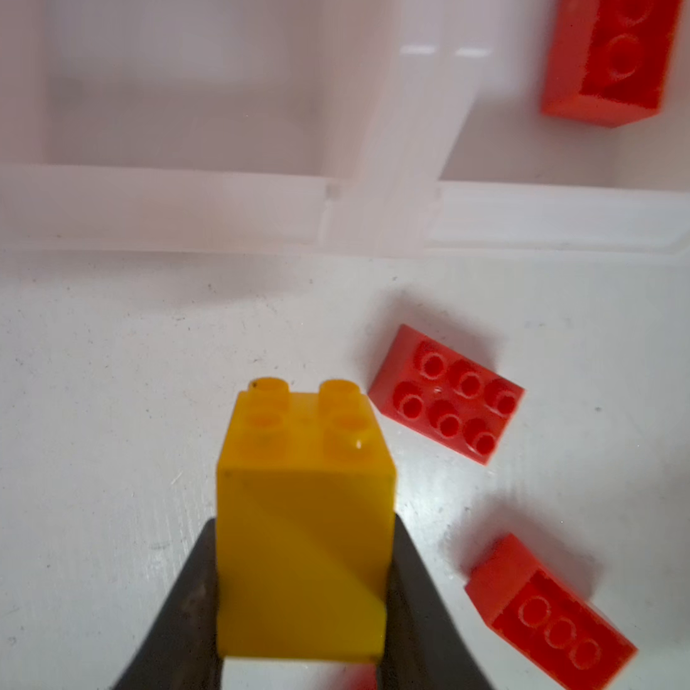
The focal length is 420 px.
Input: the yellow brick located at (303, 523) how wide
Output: 3.0 centimetres
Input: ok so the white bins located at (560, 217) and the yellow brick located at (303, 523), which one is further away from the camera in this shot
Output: the white bins
